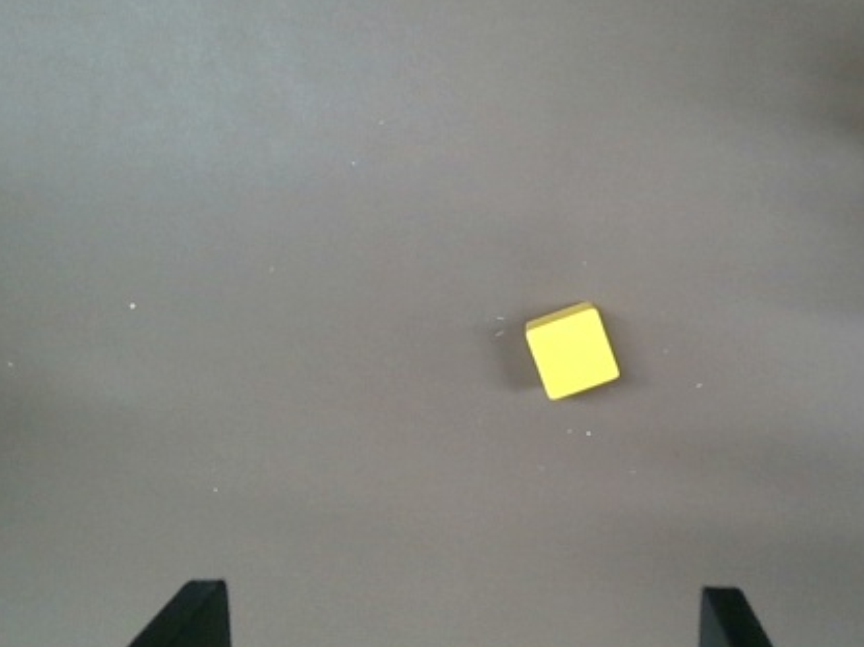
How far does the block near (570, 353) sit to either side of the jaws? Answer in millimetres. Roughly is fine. 44mm right
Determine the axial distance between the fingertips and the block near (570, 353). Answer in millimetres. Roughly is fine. 364mm
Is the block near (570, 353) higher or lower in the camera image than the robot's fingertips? higher
